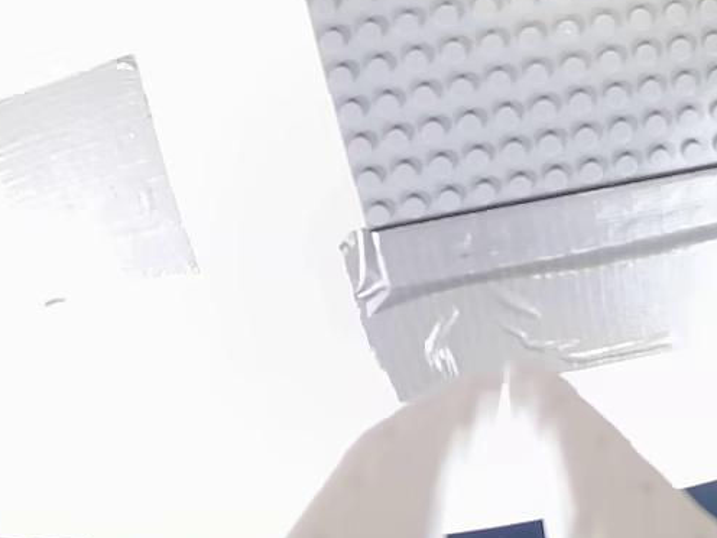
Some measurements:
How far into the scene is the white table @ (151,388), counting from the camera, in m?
0.222

